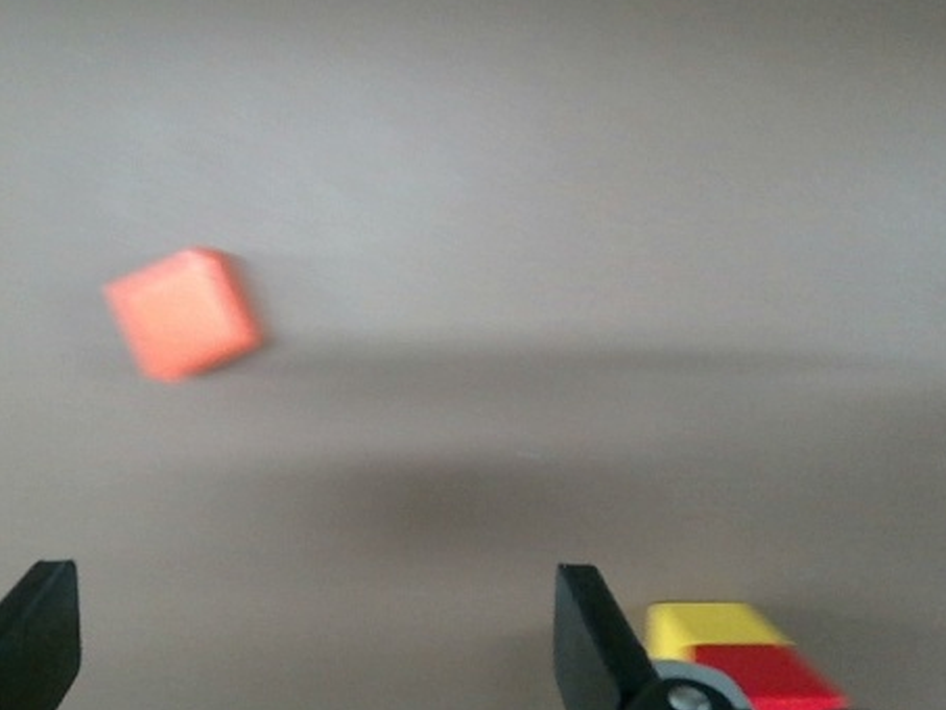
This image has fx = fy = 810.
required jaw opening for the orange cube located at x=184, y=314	5.9 centimeters
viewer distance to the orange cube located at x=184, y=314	38.4 centimeters
